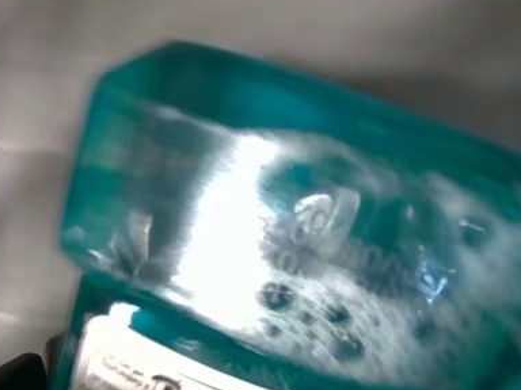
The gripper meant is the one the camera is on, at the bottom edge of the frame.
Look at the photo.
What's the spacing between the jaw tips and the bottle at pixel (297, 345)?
~2.8 centimetres.
